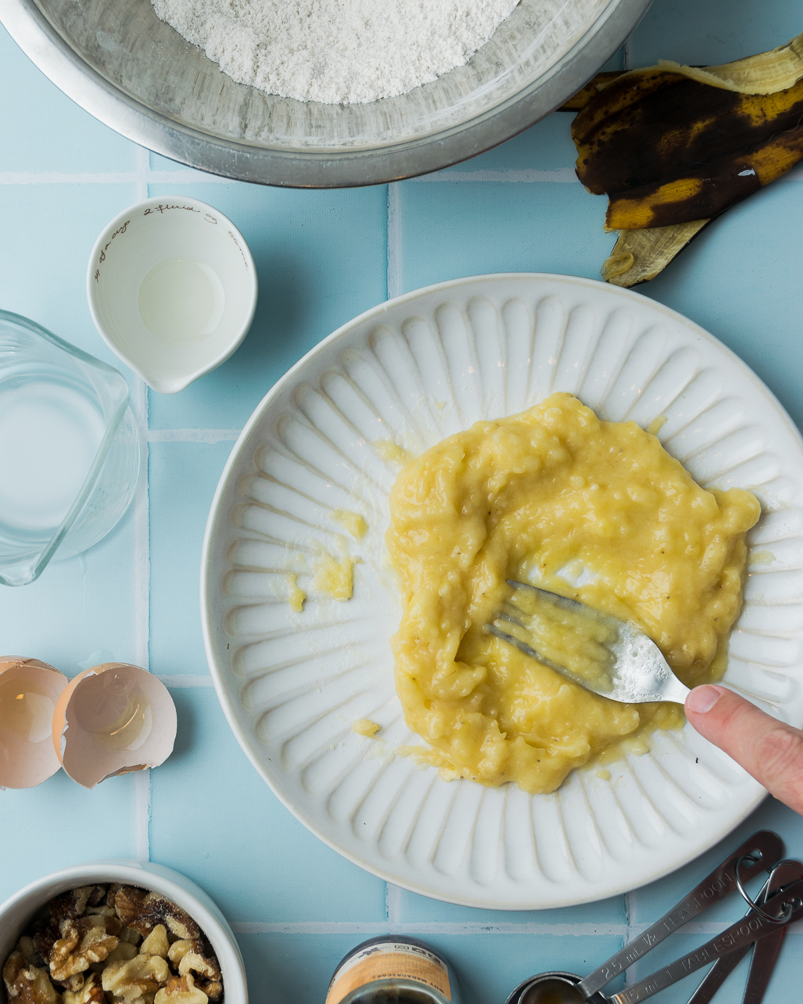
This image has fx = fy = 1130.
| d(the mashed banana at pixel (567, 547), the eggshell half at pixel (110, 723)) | 189 mm |
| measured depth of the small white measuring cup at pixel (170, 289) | 439 mm |
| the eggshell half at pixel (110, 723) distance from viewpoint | 438 mm |
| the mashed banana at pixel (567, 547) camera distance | 416 mm |
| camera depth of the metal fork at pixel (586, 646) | 408 mm |
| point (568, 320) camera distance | 425 mm |
